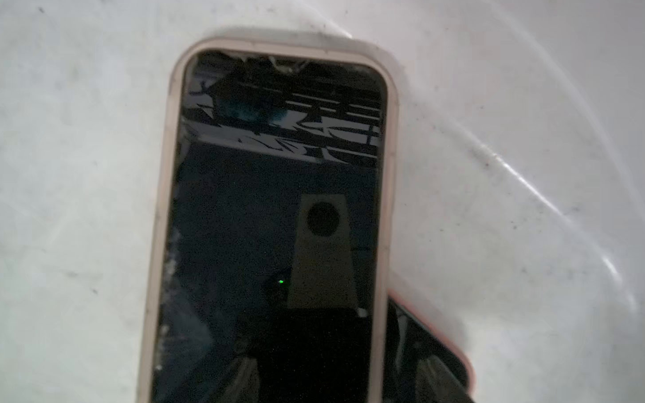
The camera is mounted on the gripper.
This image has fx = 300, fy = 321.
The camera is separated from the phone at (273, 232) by 4.3 inches.
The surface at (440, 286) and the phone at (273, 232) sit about 2.8 inches from each other.
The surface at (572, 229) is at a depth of 4.6 inches.
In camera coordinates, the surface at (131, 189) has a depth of 4.6 inches.
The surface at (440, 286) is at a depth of 4.7 inches.
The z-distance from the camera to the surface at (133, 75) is 4.6 inches.
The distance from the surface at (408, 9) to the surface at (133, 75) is 4.2 inches.
